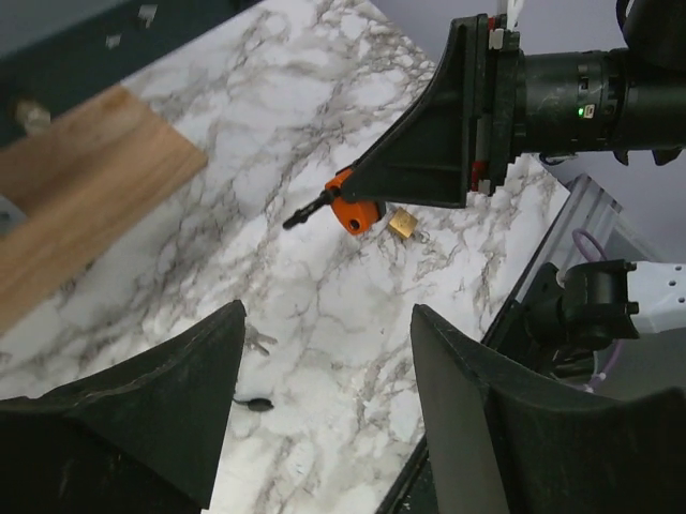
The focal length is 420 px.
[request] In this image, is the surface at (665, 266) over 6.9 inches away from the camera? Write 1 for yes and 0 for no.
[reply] 1
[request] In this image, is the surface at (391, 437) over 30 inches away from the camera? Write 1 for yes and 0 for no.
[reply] 0
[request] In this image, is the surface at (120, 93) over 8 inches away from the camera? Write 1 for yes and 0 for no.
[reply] 1
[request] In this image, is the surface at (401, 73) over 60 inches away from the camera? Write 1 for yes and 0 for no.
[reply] 0
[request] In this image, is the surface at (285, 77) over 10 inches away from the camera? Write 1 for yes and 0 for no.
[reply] 1
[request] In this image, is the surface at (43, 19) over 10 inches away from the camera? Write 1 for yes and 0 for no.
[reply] 0
